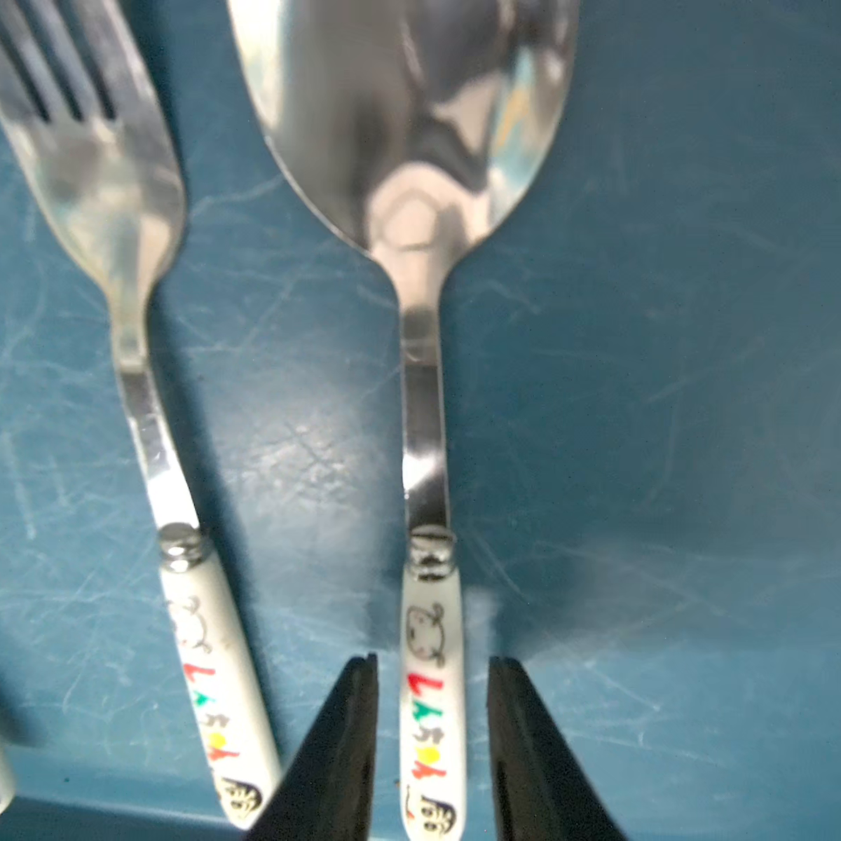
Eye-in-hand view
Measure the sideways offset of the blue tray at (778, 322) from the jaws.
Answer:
2.0 inches to the right
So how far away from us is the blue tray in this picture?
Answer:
2.7 inches
